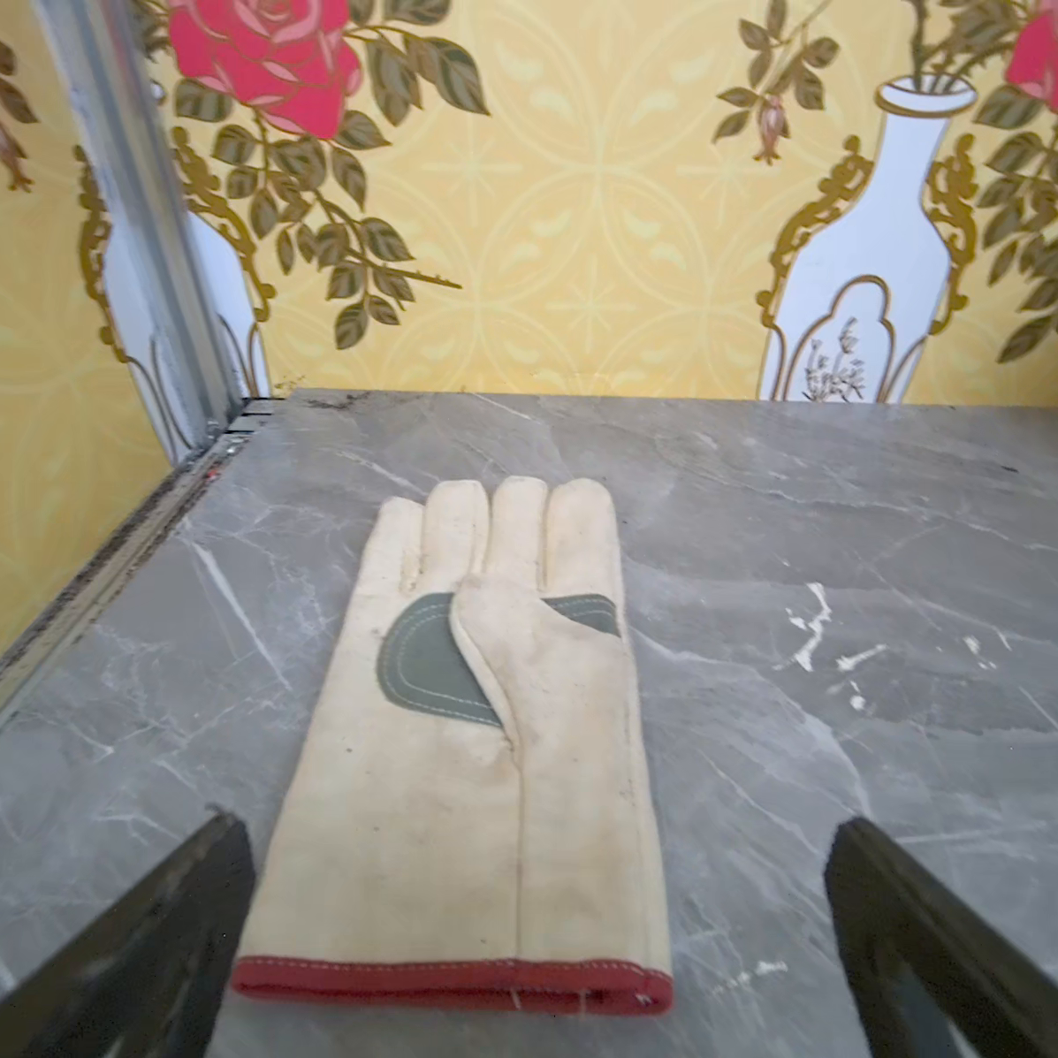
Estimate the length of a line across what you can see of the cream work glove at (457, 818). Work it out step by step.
True span ≈ 23.4 cm
Opposite edges: (452, 1004), (467, 480)
Apparent span = √((467 - 452)² + (1004 - 480)²) = 524 px
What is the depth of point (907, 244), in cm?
44.7
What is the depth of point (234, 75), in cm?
40.0
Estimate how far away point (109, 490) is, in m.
0.409
